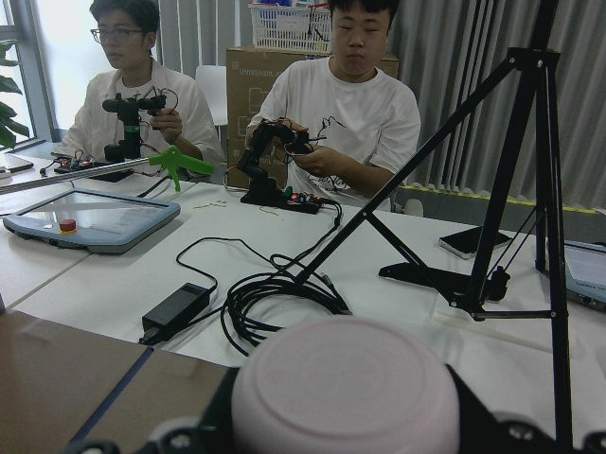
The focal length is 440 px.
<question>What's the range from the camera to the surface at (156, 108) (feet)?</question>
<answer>4.0 ft</answer>
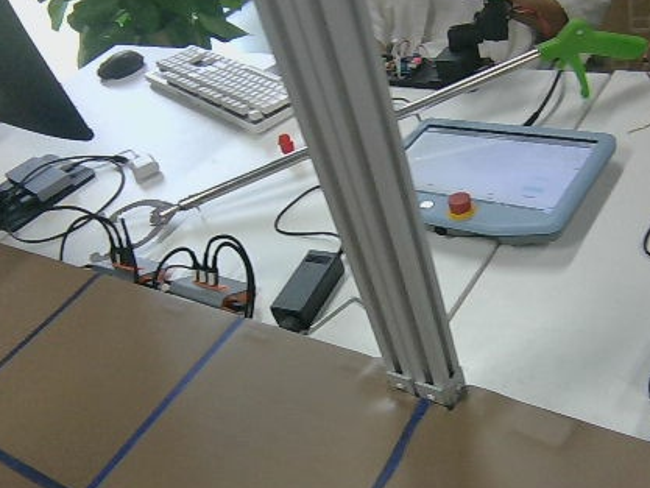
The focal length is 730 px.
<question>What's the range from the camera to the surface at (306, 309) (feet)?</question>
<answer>2.7 ft</answer>
